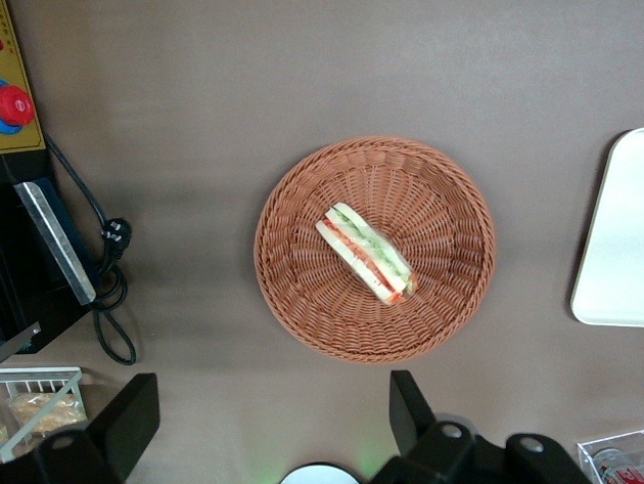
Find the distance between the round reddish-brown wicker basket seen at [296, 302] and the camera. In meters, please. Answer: 0.538 m or so.
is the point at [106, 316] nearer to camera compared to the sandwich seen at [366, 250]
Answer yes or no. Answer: no
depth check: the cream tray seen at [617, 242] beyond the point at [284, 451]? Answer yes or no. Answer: no
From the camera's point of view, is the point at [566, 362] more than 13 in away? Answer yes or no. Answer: yes
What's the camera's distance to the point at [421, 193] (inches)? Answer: The camera is 19.8 in from the point at [421, 193].
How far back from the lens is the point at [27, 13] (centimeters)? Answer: The point at [27, 13] sits about 47.2 cm away.
